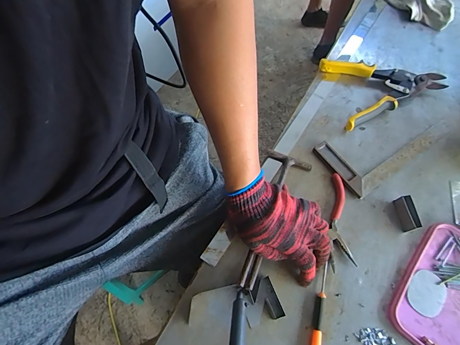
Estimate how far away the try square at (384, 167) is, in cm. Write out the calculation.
Endpoints: (314, 152), (448, 128)
True size ≈ 24.1 cm
Apparent size = √((448 − 314)² + (152 − 128)²) = 136 px
Focal length ≈ 300 px
Distance from the camera = focal length × true size ÷ apparent size = 300 × 24.1 ÷ 136 = 53.2 cm
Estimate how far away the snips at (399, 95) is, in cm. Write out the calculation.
Endpoints: (324, 73), (436, 73)
True size ≈ 21.8 cm
Apparent size = 436 − 324 = 112 px
Distance from the camera = focal length × true size ÷ apparent size = 300 × 21.8 ÷ 112 = 58.4 cm
